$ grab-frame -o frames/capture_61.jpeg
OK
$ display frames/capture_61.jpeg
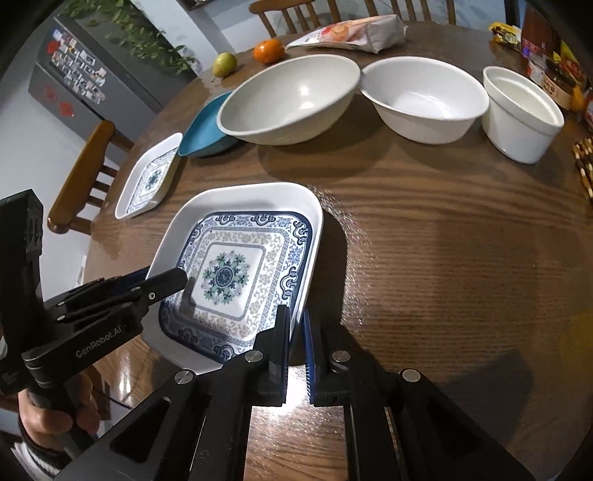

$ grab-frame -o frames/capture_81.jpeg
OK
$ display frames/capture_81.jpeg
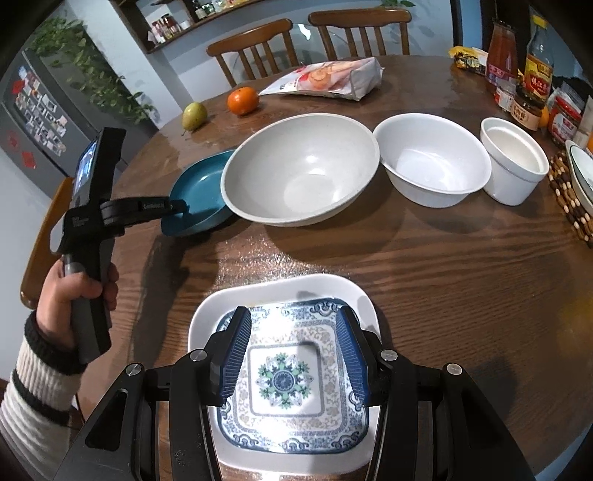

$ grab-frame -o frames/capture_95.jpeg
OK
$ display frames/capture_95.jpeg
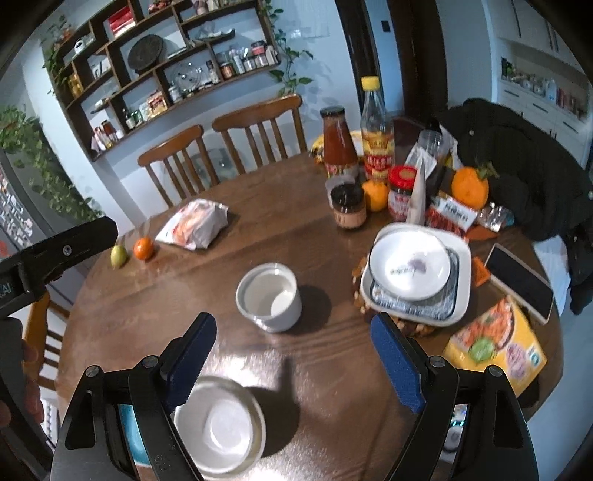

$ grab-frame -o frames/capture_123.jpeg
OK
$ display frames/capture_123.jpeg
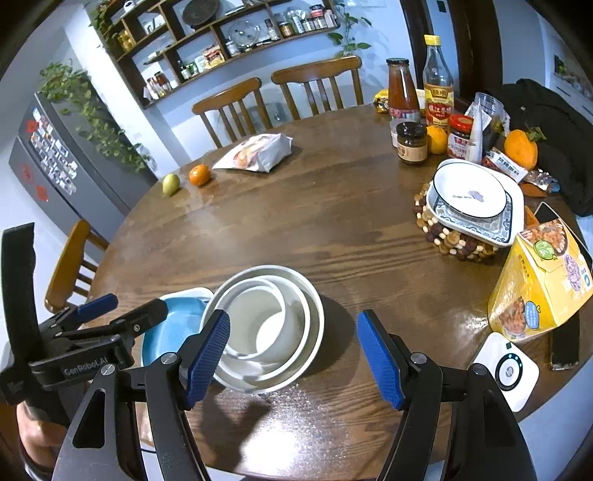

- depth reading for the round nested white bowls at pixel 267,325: 27.4 centimetres
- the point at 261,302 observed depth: 26.9 centimetres
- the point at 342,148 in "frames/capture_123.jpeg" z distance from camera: 47.4 centimetres
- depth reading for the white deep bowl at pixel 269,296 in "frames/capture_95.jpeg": 34.4 centimetres
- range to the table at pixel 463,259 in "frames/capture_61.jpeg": 12.4 centimetres
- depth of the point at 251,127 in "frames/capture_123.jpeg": 120.4 centimetres
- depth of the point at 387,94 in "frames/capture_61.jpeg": 17.5 centimetres
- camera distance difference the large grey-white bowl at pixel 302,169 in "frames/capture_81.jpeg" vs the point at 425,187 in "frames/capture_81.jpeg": 9.5 centimetres
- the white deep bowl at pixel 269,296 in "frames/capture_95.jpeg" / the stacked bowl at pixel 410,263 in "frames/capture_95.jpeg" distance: 21.5 centimetres
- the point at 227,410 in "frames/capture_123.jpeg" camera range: 22.6 centimetres
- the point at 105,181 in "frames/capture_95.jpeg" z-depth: 107.7 centimetres
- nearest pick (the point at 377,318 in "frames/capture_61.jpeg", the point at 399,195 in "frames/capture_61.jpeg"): The point at 377,318 in "frames/capture_61.jpeg"
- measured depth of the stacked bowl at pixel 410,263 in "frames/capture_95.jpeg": 29.5 centimetres
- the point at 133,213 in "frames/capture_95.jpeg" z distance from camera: 134.9 centimetres
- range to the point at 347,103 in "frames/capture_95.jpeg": 128.8 centimetres
